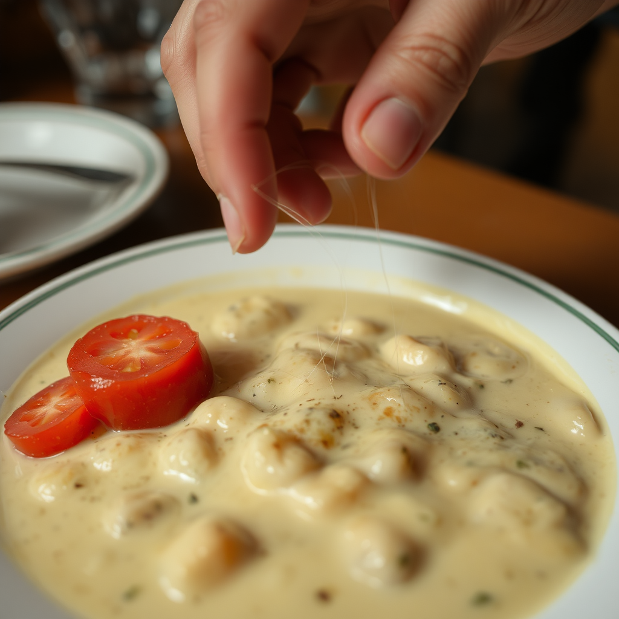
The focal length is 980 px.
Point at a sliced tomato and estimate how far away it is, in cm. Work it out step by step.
Pixel: (139, 371)
Edge pixels: (69, 372), (211, 370)
Apparent size = √((211 − 69)² + (372 − 370)²) = 142 px
Real size ≈ 3.8 cm
Depth = focal length × real size ÷ apparent size = 980 × 3.8 ÷ 142 = 26.2 cm
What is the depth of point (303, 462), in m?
0.24
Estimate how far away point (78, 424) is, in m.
0.25
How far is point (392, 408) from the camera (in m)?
0.25
